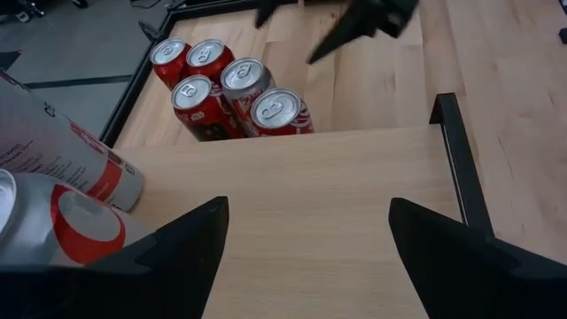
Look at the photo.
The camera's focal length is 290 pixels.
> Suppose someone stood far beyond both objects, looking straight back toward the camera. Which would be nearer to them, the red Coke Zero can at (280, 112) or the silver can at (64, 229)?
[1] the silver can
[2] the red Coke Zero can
2
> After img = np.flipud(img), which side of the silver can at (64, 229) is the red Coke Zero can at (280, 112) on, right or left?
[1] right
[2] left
1
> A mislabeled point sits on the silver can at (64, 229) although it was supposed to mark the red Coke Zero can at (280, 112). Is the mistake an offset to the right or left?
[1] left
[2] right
1
